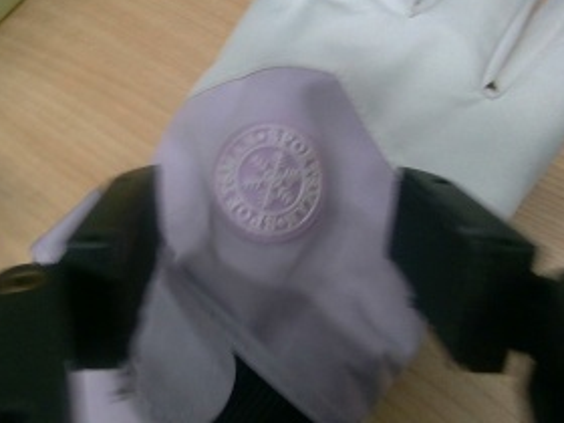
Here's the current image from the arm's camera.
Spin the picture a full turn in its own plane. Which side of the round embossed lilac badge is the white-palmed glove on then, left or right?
Right.
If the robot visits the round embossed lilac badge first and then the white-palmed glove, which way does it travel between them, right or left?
Right.
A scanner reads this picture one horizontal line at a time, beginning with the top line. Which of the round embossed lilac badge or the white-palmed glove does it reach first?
The white-palmed glove.
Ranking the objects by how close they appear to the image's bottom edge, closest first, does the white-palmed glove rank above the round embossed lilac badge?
No.
